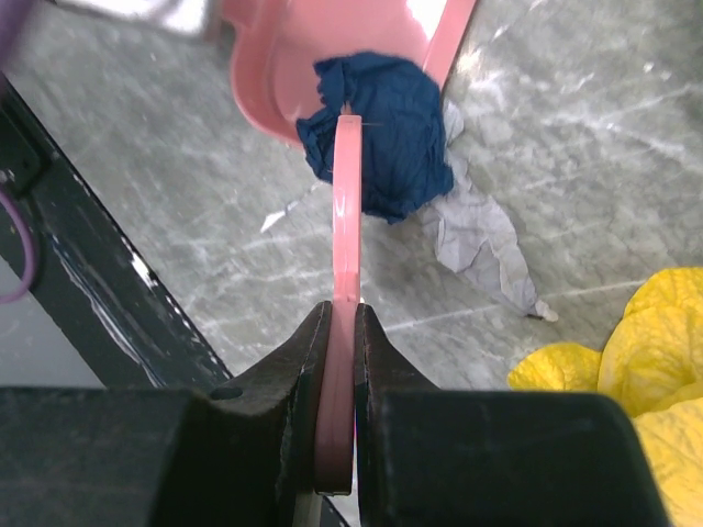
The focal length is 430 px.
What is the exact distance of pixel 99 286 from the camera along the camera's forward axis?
0.37 meters

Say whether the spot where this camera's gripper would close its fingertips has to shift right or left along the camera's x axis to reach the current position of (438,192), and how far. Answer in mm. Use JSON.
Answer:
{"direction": "right", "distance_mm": 55}

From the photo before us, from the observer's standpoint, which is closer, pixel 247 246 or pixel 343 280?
pixel 343 280

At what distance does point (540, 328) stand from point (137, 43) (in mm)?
354

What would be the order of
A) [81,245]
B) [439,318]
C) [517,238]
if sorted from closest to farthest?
[517,238] < [439,318] < [81,245]

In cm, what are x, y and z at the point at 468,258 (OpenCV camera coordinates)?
(7.2, -0.2, 28.7)

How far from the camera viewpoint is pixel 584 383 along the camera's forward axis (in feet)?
0.93

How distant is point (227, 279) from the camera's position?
1.124 feet

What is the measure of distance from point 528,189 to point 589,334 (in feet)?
0.34

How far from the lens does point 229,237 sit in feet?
1.10

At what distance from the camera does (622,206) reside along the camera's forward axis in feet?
0.86

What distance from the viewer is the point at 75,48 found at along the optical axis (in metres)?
0.33

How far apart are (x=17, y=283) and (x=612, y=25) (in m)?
0.51

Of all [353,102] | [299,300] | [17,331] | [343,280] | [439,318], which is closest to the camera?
[343,280]

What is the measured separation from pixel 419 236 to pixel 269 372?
22.3 centimetres

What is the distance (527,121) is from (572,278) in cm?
10.4

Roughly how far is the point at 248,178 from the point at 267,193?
18mm

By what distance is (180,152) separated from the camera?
0.33 meters

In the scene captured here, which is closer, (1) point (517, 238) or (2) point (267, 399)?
(2) point (267, 399)

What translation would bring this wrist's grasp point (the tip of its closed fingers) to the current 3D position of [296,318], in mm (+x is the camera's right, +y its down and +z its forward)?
(-44, 26, 186)

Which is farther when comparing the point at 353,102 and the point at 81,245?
the point at 81,245

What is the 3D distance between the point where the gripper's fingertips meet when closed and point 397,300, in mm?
166

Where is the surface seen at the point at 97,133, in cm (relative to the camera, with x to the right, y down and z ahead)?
(-21.0, -10.2, 34.2)

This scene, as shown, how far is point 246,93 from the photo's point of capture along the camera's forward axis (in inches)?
10.89

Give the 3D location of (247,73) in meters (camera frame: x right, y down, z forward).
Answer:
(-0.072, -0.122, 0.278)

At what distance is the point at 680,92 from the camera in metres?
0.24

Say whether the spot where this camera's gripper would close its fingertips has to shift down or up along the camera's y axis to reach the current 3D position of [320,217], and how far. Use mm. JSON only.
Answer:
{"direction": "up", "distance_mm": 50}
